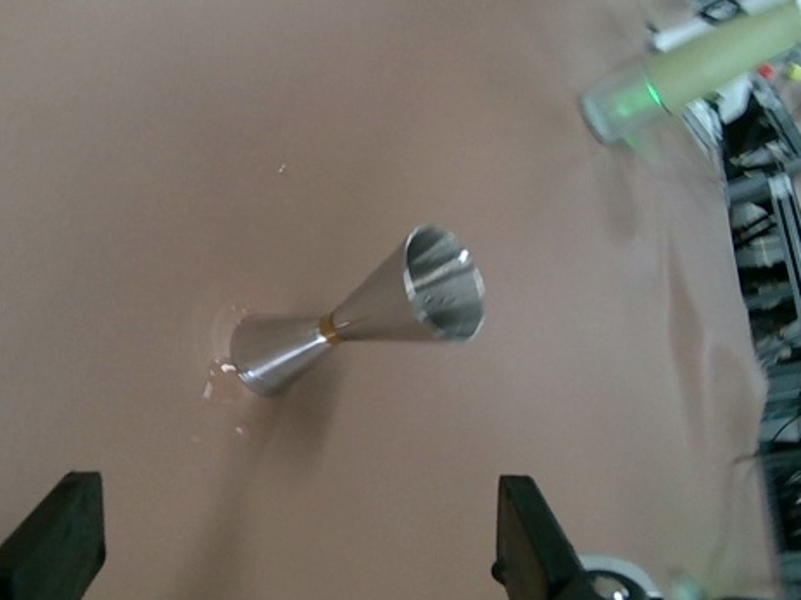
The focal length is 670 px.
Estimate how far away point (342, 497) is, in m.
0.34
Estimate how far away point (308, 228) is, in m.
0.39
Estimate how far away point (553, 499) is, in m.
0.47
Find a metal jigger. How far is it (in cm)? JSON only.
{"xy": [427, 290], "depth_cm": 27.5}
